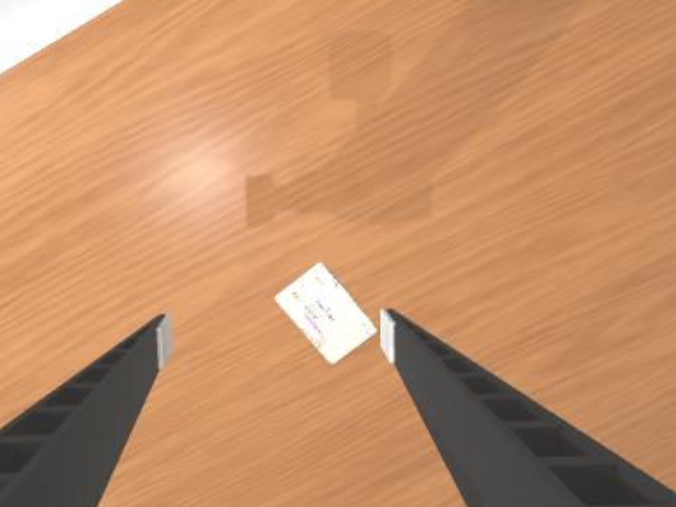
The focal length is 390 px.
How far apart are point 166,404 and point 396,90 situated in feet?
1.137

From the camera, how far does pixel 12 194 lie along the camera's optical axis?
0.920ft

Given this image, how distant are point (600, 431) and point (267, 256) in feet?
1.237

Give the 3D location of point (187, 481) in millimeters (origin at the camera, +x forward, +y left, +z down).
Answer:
(391, 154, 221)

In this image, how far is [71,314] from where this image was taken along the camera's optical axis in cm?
32.0

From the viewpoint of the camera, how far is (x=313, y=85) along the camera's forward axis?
1.000ft

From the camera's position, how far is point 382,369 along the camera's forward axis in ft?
1.294

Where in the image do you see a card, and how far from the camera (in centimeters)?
(325, 314), 36.6 centimeters

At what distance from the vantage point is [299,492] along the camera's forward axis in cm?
41.8

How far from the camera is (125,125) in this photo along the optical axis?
0.283 meters

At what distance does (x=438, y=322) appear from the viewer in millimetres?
391

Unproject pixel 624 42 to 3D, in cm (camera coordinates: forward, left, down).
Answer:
(34.6, -22.7, -17.5)

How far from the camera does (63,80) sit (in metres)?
0.263
